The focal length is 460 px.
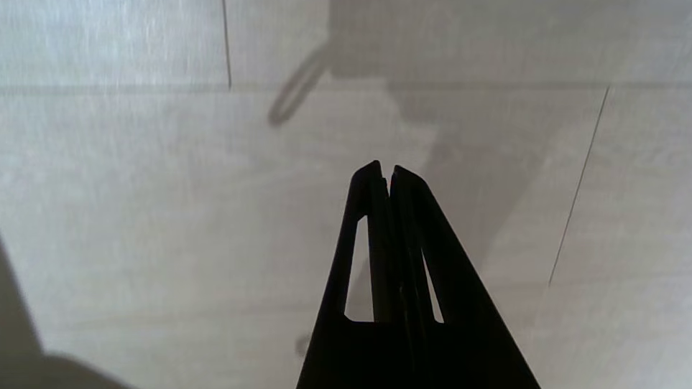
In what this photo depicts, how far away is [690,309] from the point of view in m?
0.48

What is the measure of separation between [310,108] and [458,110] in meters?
0.11

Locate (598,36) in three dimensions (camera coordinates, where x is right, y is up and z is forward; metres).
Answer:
(0.183, 0.115, 0.331)

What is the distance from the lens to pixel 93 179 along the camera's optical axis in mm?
327

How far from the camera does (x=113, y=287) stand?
371 millimetres

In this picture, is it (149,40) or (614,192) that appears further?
(614,192)

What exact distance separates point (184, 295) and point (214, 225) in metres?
0.07

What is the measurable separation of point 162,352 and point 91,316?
0.221 ft

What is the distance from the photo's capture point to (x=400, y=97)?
13.03 inches

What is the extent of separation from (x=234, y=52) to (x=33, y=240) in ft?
0.68

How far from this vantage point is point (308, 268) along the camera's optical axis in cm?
38.9

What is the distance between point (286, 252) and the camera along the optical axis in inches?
14.93

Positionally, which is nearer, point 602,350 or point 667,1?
point 667,1

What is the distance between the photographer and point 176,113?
1.030ft

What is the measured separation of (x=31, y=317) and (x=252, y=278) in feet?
0.59

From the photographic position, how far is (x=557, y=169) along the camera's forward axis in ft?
1.24

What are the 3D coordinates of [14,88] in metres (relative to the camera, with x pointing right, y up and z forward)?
(-0.209, 0.067, 0.292)

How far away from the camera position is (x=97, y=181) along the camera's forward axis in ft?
1.08

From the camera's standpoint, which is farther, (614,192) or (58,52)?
(614,192)

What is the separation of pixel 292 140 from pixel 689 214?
373 mm

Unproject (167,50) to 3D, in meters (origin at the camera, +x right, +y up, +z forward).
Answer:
(-0.113, 0.091, 0.294)
